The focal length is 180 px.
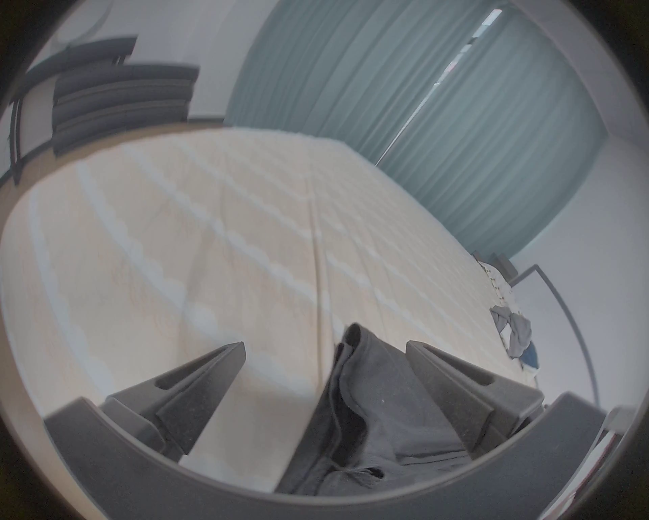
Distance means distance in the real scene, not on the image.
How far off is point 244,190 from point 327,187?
0.202 meters

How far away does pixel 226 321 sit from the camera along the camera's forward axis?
111 millimetres

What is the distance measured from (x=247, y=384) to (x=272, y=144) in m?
0.491

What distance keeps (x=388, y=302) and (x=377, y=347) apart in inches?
3.36

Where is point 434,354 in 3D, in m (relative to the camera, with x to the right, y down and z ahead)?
(0.056, 0.047, 0.072)

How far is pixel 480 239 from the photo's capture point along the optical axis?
1.370 m

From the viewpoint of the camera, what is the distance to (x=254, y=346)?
11.1 centimetres

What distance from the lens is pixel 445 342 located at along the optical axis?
24.0 cm

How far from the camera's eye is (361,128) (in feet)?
4.003

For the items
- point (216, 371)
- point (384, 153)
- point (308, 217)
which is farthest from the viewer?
point (384, 153)

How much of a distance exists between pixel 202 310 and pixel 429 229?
0.838m

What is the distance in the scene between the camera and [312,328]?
0.145m

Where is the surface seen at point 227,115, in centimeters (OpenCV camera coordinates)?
(-115.5, -175.8, 158.9)

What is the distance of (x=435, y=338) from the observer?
232mm

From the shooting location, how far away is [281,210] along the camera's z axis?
0.760ft

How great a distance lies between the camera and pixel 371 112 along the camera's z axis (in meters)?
1.127

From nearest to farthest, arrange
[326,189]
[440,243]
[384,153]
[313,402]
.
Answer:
1. [313,402]
2. [326,189]
3. [440,243]
4. [384,153]

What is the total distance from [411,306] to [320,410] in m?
0.204

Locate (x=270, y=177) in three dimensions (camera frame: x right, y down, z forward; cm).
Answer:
(-9.0, -14.1, 27.7)

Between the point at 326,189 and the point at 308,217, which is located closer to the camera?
the point at 308,217

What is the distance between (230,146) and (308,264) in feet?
0.937

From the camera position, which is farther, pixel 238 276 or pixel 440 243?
pixel 440 243
